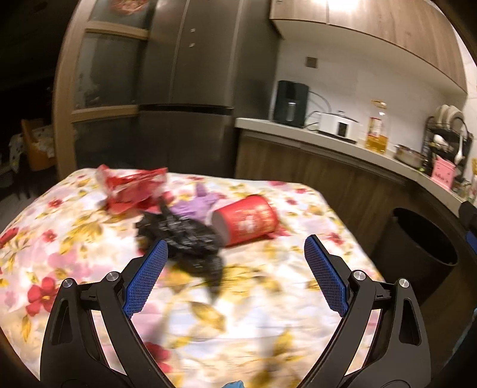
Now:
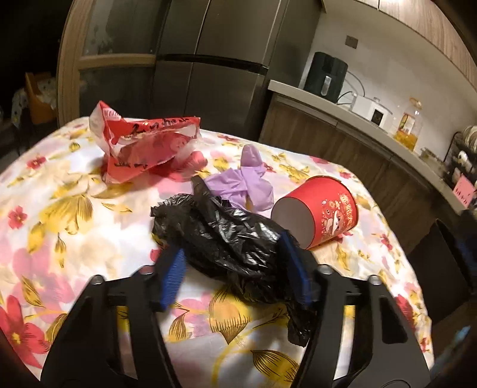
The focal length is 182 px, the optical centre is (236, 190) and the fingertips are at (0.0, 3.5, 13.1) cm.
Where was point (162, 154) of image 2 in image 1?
[143, 194]
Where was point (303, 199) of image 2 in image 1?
[224, 211]
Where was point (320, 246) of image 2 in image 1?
[249, 243]
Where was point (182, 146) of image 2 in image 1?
[155, 188]
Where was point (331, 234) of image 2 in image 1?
[248, 231]
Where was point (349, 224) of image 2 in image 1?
[269, 224]
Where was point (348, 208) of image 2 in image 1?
[265, 213]
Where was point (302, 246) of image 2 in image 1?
[225, 240]
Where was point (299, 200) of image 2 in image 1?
[221, 211]
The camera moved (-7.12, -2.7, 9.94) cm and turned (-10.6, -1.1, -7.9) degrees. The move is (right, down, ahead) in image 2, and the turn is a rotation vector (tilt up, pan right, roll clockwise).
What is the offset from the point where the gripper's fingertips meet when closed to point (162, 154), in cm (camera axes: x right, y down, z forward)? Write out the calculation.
Match in image 1: (143, 194)
Lens distortion: too large to triangulate
Depth by eye ≈ 18.3 cm
Right of the camera ≈ -8.0 cm
Down from the camera ≈ -3.9 cm
Offset = (right, down, depth) − fingertips = (-8.0, -3.9, 18.3) − (0.0, 3.5, 13.1) = (-8.0, -7.4, 5.2) cm
Between the fingers? no
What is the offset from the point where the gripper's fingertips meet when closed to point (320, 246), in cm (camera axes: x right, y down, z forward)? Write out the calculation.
Match in image 1: (249, 243)
Lens distortion: too large to triangulate
Depth by eye ≈ 16.9 cm
Right of the camera ≈ 8.8 cm
Down from the camera ≈ 5.9 cm
Offset = (right, down, depth) − fingertips = (8.8, 5.9, 16.9) − (0.0, 3.5, 13.1) = (8.8, 2.4, 3.8) cm
Between the fingers? no
